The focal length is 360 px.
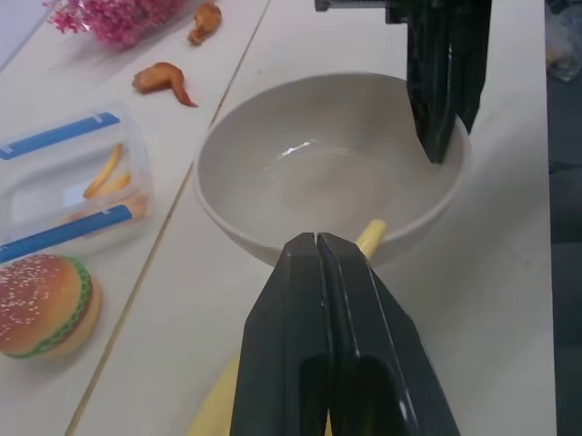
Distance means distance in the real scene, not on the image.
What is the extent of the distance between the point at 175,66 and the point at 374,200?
0.407 m

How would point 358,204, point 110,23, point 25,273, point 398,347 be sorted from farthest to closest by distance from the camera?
point 110,23
point 25,273
point 358,204
point 398,347

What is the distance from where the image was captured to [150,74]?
0.484 metres

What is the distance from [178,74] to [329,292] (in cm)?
49.4

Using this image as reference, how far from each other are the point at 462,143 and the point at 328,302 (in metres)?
0.126

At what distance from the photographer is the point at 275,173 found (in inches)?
8.65

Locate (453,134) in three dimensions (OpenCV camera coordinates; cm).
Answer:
(7.9, -4.1, 17.1)

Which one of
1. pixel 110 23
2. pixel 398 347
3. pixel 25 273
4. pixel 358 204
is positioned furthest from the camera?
pixel 110 23

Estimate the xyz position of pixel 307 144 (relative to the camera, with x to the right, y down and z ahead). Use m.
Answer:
(0.012, -0.048, 0.227)

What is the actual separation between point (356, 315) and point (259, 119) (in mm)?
177

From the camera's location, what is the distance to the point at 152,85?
1.589 feet

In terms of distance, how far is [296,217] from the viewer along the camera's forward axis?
202mm

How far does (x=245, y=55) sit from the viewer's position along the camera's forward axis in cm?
49.9

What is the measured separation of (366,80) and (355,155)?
1.72 inches

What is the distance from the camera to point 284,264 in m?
0.074

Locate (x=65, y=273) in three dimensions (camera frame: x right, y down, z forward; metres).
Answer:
(-0.192, 0.046, 0.304)

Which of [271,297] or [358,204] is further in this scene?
[358,204]

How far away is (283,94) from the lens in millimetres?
217

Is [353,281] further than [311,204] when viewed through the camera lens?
No

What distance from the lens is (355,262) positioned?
0.073 m

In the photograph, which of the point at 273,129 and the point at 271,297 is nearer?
the point at 271,297

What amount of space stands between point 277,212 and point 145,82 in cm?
38.4

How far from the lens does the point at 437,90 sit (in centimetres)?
16.4
